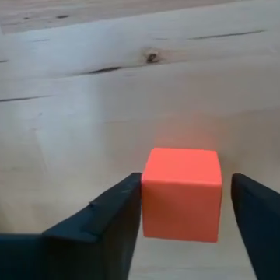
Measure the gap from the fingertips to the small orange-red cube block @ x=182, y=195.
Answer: 1.7cm.
